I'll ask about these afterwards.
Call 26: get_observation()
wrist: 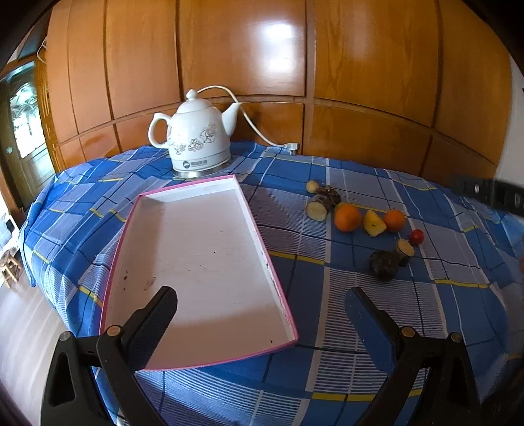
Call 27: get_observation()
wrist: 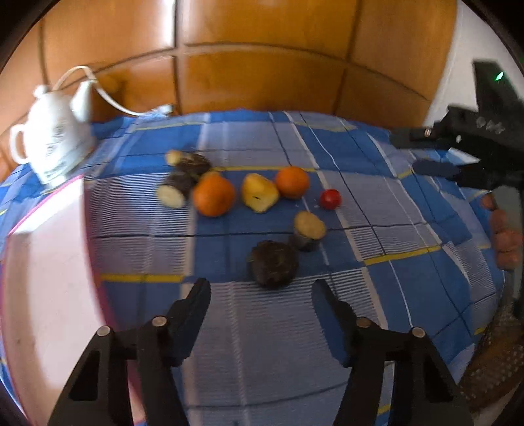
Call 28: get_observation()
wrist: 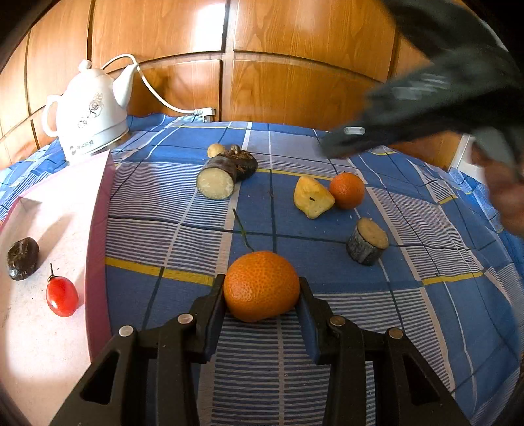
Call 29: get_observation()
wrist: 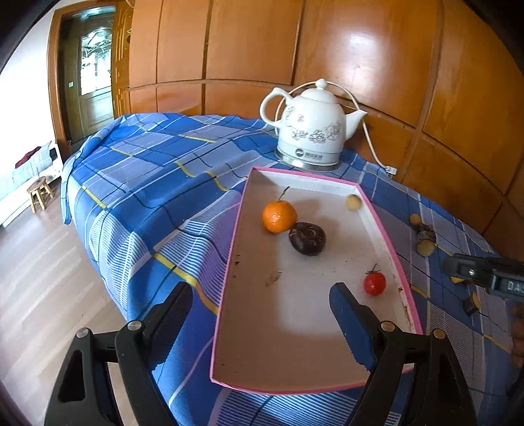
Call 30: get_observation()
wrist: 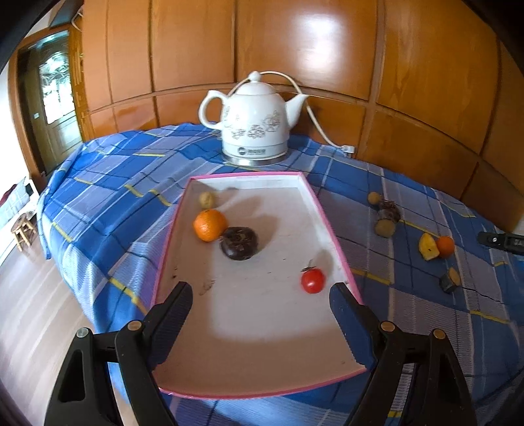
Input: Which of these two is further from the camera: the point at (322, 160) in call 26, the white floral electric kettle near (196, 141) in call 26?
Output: point at (322, 160) in call 26
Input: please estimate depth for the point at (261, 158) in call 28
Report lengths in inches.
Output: 10.2
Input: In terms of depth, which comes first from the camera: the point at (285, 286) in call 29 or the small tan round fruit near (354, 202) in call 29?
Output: point at (285, 286) in call 29
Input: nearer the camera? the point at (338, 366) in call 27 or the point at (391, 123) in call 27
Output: point at (338, 366) in call 27
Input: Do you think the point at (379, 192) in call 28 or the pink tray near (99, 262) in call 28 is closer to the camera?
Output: pink tray near (99, 262) in call 28
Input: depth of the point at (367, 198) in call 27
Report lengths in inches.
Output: 10.2
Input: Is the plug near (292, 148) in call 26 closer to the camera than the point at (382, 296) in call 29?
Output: nope
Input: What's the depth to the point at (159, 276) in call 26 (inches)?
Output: 8.7
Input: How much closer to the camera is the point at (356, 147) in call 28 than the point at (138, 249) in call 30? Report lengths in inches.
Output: 4.6
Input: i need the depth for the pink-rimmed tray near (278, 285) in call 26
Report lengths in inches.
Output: 7.1
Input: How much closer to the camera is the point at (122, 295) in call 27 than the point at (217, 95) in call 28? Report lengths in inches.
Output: 8.8
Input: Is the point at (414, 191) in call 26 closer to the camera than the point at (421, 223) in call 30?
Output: nope
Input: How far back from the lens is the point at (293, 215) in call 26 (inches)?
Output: 12.3
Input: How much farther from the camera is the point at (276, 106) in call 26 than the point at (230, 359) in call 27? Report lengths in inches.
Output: 13.7
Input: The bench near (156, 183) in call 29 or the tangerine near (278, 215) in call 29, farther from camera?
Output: bench
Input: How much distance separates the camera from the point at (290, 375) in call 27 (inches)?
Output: 4.8
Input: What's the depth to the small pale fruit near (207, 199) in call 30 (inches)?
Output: 10.9
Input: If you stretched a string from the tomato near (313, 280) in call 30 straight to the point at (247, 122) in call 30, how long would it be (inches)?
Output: 12.1
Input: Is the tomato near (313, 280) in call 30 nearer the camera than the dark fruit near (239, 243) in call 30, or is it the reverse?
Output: tomato
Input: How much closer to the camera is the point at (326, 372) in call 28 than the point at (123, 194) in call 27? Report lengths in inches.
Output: 5.0
